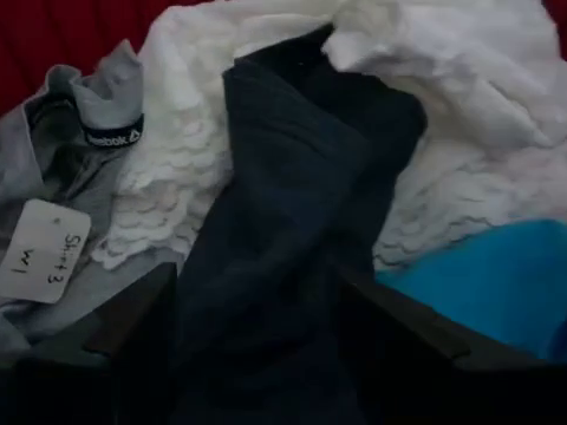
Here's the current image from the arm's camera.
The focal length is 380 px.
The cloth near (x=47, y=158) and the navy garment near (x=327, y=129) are 151 mm apart.
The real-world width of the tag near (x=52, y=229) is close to 34 mm.
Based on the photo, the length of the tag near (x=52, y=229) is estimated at 50 mm.
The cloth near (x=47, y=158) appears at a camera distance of 212 mm.
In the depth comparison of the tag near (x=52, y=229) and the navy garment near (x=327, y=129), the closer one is the navy garment.
